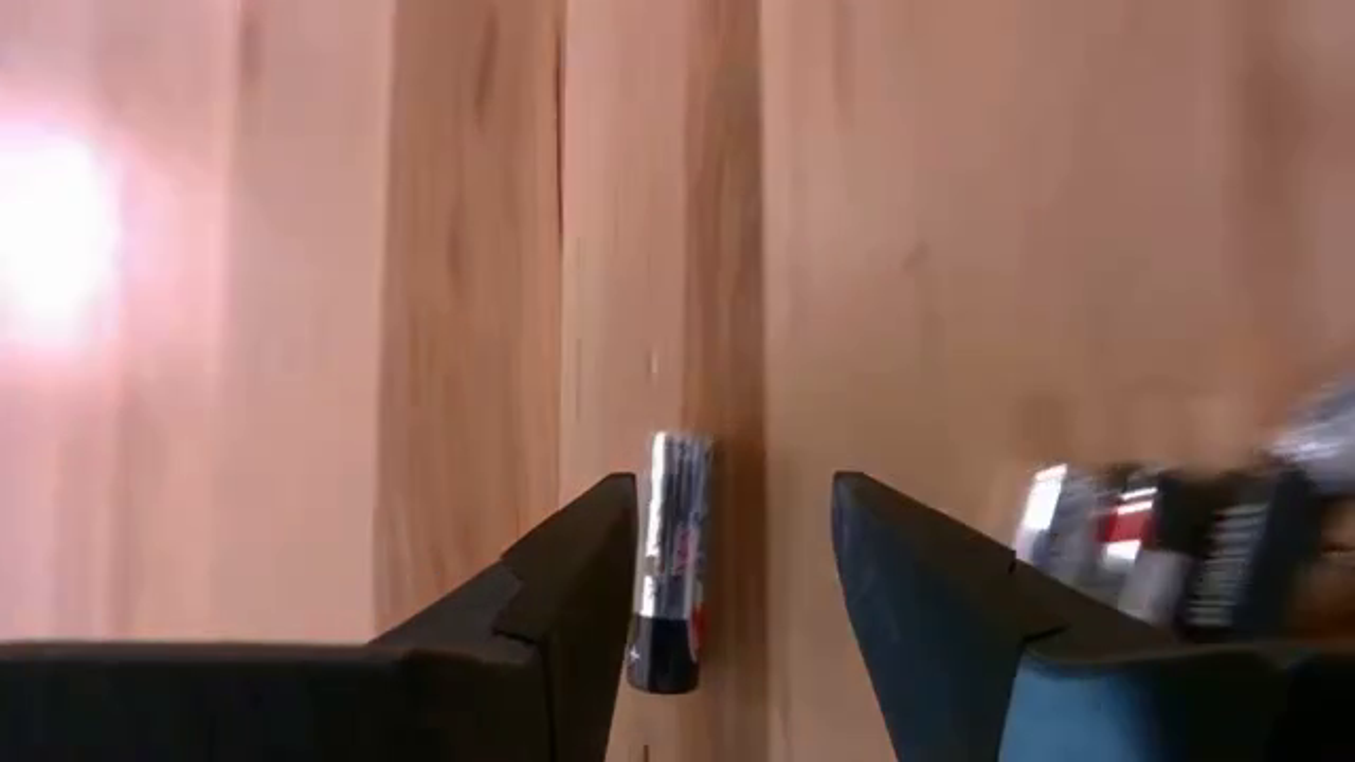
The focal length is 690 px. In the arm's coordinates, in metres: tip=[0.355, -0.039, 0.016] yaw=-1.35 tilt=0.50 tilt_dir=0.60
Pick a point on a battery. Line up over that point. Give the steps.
Battery: at (665, 612)
Spot straight below the gripper: (761, 499)
Error right in the picture ≈ -0.018 m
Error up in the picture ≈ -0.021 m
Picture right, in the arm's axes = (cos(yaw), sin(yaw)) = (cos(-1.35), sin(-1.35)) = (0.219, -0.976)
Picture up, in the arm's axes = (-sin(yaw), cos(yaw)) = (0.976, 0.219)
Move = error right × picture right + error up × picture up = -0.018 × (0.219, -0.976) + (-0.021) × (0.976, 0.219) = (-0.024, 0.013) m
Target = tip + move = (0.355, -0.039) + (-0.024, 0.013) = (0.331, -0.026) m
Length of the move = √((-0.024)² + 0.013²) = 0.027 m
Lined up already (within 0.02 m)? 0.027 ≥ 0.02, so no
